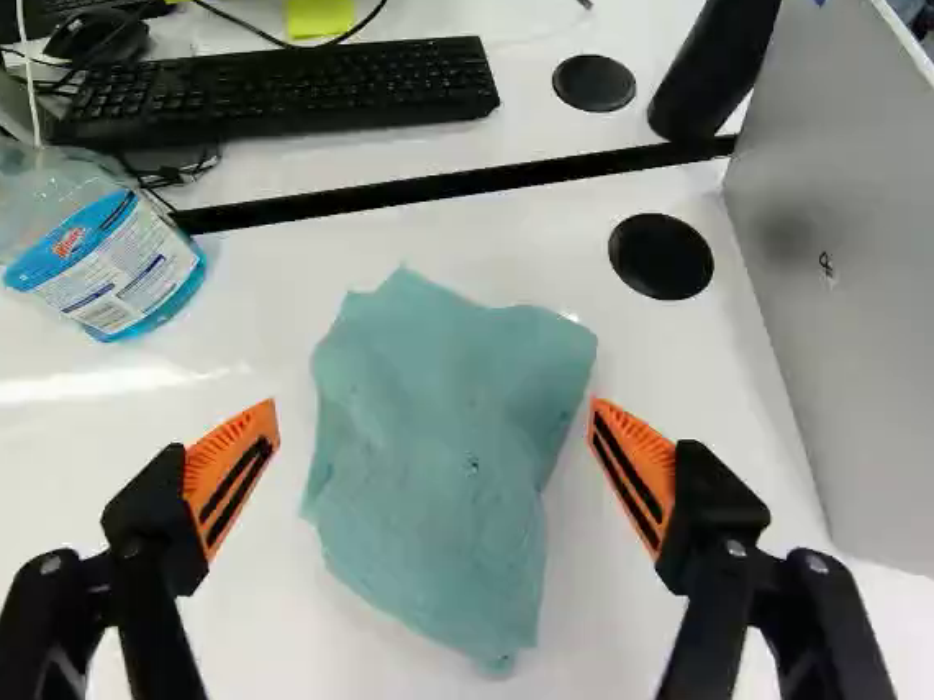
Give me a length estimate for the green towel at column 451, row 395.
I'd put the green towel at column 451, row 395 at 218 millimeters.

